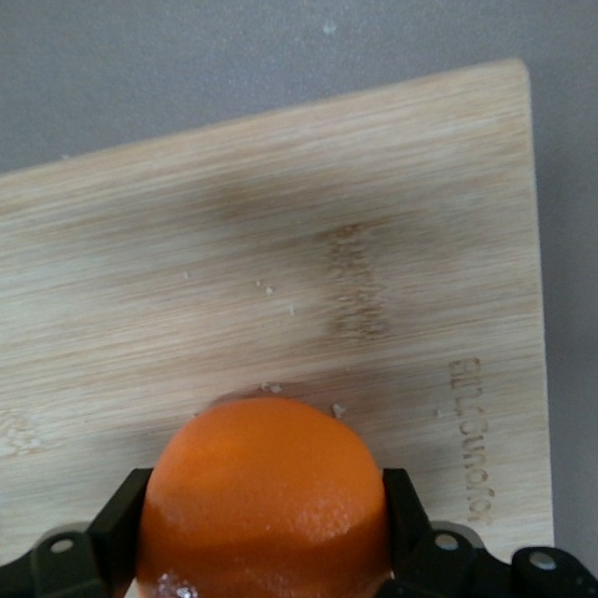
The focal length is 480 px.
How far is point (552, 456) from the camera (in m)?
0.181
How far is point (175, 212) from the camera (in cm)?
14.0
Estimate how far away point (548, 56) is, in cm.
13.6
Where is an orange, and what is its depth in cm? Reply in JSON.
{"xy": [265, 503], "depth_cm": 11.7}
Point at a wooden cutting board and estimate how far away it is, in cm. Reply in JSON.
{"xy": [333, 254], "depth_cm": 14.4}
